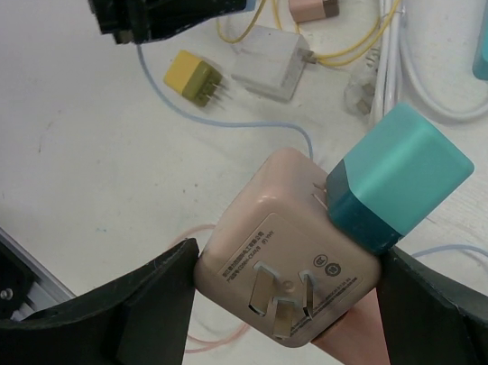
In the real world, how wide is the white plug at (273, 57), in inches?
Maybe 2.4 in.
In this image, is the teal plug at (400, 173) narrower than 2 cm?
no
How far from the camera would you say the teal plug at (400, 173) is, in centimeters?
Maybe 11.7 cm.
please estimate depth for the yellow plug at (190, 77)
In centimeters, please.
It's about 34.9 cm away.
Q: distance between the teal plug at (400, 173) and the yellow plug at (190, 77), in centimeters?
~29.3 cm
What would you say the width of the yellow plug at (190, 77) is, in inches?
Looks like 1.9 in.
